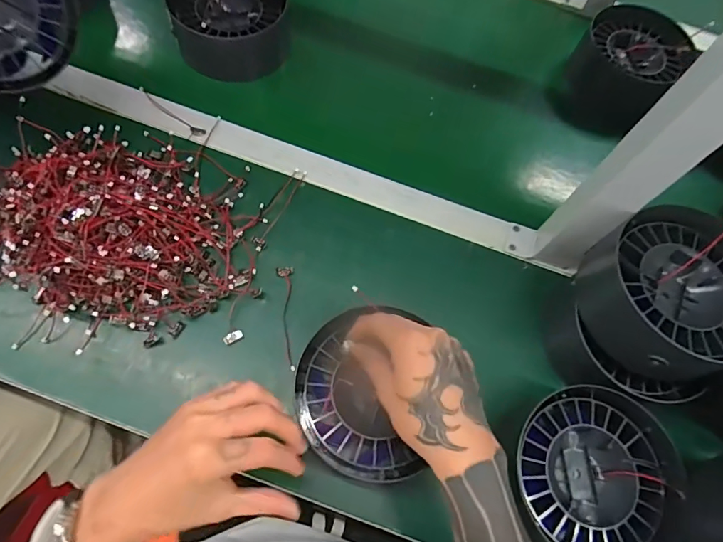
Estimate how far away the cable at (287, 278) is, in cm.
44.2
